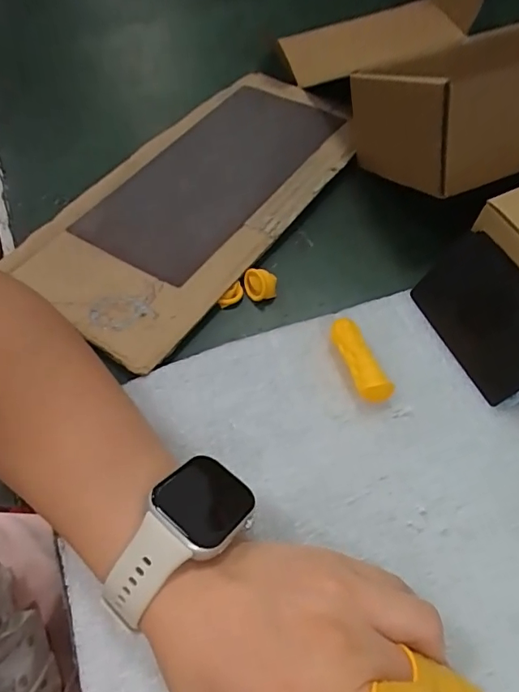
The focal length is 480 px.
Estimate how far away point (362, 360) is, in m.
0.261
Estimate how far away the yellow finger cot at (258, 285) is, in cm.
30.2
